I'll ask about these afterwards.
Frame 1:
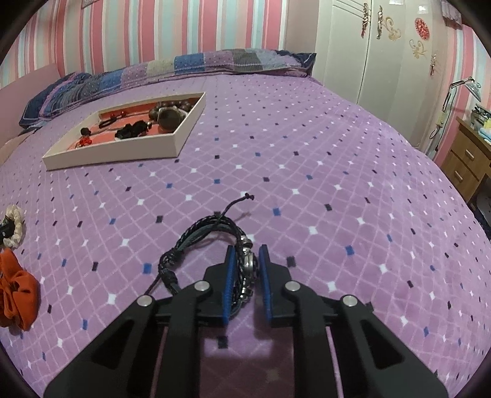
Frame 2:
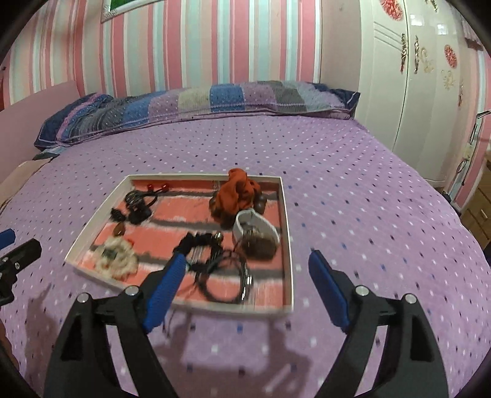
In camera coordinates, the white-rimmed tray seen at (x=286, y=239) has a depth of 23.6 centimetres.
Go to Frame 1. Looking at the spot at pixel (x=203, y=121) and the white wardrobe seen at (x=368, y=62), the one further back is the white wardrobe seen at (x=368, y=62).
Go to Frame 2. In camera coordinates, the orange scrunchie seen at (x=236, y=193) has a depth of 26.3 centimetres.
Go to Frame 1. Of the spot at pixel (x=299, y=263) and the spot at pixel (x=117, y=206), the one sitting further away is the spot at pixel (x=117, y=206).
